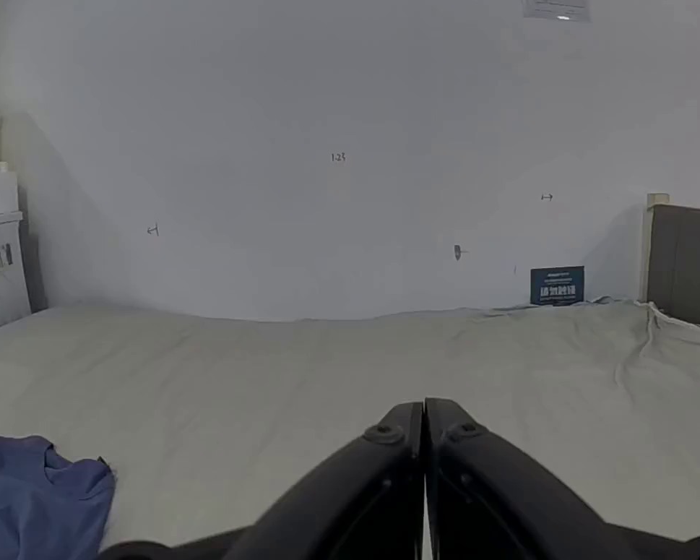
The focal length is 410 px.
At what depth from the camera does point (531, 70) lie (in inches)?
39.49

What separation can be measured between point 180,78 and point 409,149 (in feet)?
2.554

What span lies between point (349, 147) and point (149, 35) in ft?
2.701

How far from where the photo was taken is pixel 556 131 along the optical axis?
103.6 centimetres

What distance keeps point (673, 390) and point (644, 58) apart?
1.043 meters

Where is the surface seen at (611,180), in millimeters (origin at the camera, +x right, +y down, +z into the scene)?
(786, -291, 1041)

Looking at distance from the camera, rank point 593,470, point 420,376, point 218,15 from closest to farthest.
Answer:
point 593,470, point 420,376, point 218,15

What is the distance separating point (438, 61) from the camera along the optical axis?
1040 millimetres

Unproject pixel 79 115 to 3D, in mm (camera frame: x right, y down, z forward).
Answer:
(-1033, -548, 1249)

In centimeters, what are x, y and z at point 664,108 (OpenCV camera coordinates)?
(98.5, -53.1, 95.0)

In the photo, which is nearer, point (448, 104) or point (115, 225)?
point (448, 104)

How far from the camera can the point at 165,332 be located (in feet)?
3.667

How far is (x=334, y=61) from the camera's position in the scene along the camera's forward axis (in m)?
1.083

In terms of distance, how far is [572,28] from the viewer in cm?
94.5

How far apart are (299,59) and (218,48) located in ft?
0.917

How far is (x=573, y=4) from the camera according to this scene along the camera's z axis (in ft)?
3.027

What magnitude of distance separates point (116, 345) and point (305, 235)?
0.621m

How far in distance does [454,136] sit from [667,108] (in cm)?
73.0

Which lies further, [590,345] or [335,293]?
[335,293]

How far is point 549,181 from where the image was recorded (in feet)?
3.527

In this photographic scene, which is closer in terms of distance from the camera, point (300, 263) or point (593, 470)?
point (593, 470)

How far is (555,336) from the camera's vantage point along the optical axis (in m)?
0.878

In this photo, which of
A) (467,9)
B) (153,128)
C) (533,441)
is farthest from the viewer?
(153,128)
